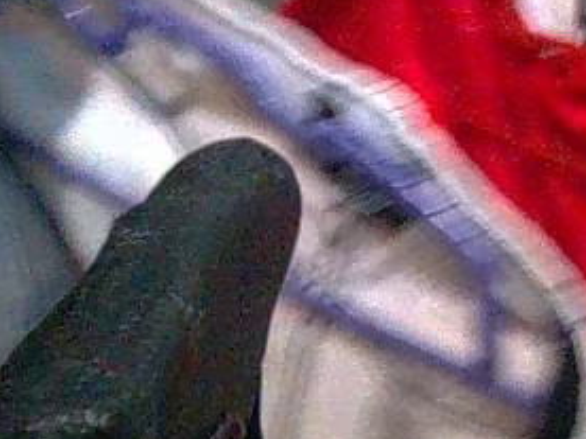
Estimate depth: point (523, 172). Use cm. around 30.5 cm
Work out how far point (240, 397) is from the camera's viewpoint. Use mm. around 87 mm
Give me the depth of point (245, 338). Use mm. around 86 mm
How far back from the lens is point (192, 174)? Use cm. around 9.6 cm
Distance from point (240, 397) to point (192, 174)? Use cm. around 2.4 cm
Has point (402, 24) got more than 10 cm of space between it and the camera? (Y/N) Y
